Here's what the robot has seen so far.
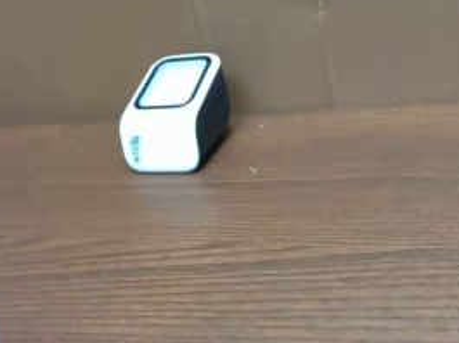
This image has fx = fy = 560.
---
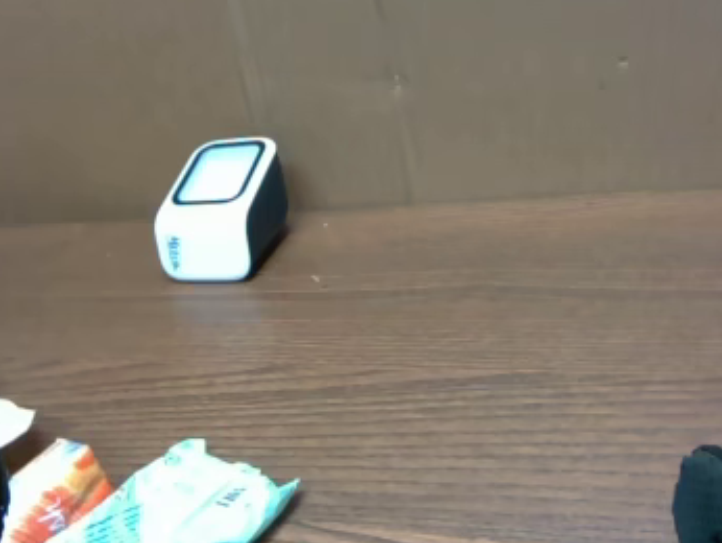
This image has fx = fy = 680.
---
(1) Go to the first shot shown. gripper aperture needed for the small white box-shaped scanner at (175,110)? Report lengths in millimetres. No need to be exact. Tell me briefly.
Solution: Looks like 113 mm.
